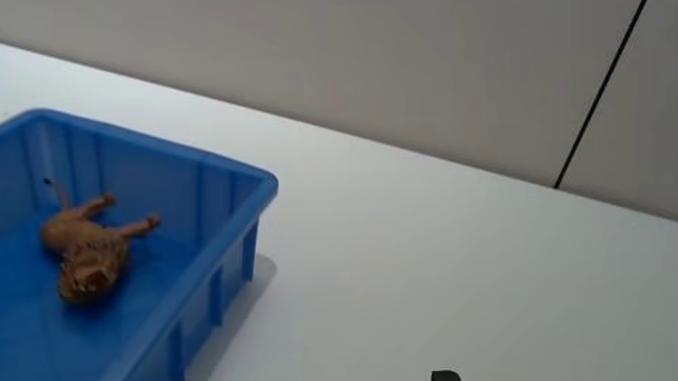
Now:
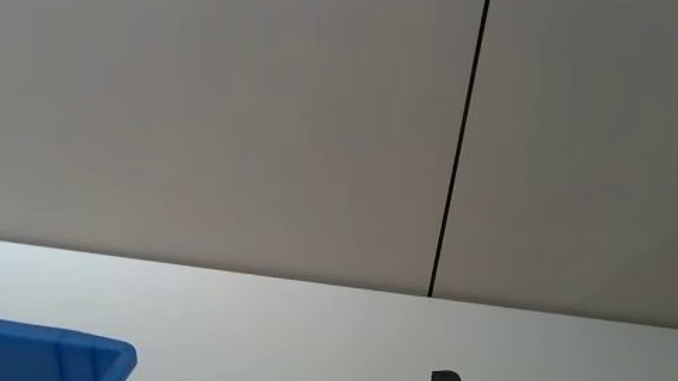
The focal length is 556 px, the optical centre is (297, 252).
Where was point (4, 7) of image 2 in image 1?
out of view
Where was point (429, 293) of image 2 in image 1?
[557, 184]
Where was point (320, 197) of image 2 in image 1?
[460, 64]
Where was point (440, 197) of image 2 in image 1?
[597, 79]
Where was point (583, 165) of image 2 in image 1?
out of view
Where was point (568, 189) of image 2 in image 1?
out of view
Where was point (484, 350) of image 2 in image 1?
[613, 249]
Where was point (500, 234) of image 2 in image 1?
[654, 129]
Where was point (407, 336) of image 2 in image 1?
[531, 222]
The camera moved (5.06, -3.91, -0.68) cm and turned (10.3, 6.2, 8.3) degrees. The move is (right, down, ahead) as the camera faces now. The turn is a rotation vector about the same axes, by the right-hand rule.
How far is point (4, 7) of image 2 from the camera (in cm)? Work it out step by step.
Same point in image 1: out of view, so can't triangulate
Depth ≈ 50.1 cm
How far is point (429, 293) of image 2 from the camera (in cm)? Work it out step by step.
Same point in image 1: (557, 184)
Lens distortion: small
Corrected for the turn = (557, 184) rotated by (-10.3, -6.2, -8.3) degrees = (480, 254)
Disparity in x = 480 - 429 = 51 px
Pixels from centre = 480 - 297 = 183 px
Depth = (focal length · move right - pixels from centre · move ahead) / disparity = (556 · 5.06 - 183 · (-0.68)) / 51 = (2813.36 - (-124.44)) / 51 = 2937.8 / 51 = 57.6 cm
